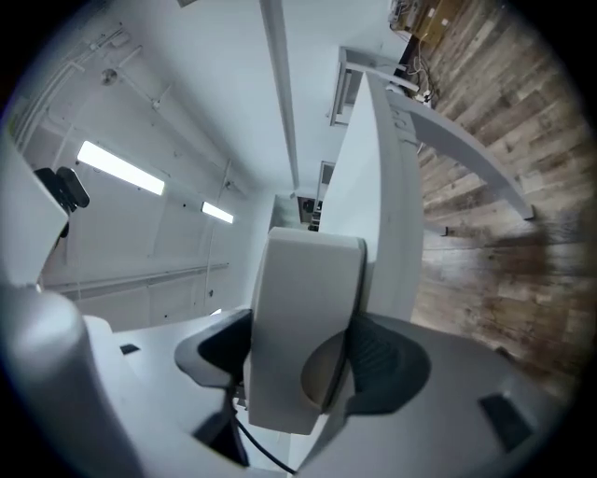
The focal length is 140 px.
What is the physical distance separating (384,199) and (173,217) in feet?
10.841

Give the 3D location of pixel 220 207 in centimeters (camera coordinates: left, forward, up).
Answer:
(215.1, 349.8, 91.7)

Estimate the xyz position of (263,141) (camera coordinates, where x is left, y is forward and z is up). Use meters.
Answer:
(0.705, 2.378, 1.956)

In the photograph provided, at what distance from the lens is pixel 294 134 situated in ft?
7.308

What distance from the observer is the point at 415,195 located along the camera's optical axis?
0.118 metres

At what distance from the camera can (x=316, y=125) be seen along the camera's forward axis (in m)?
1.950

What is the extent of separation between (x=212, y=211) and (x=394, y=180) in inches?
123.20

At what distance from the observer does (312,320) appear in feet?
0.244

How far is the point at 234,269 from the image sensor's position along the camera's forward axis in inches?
174.80

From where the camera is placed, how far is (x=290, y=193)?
459.9 cm

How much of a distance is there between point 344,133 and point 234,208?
370.1 centimetres

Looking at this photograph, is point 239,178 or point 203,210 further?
point 239,178

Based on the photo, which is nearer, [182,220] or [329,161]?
[182,220]

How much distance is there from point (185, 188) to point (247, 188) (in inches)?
95.82

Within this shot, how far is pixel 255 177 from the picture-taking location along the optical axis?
3908 mm

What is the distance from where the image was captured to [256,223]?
14.969 feet

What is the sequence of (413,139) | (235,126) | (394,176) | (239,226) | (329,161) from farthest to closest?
(239,226) > (329,161) > (235,126) > (413,139) > (394,176)

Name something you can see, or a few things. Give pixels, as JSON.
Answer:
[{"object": "pale grey slab", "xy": [303, 308]}]
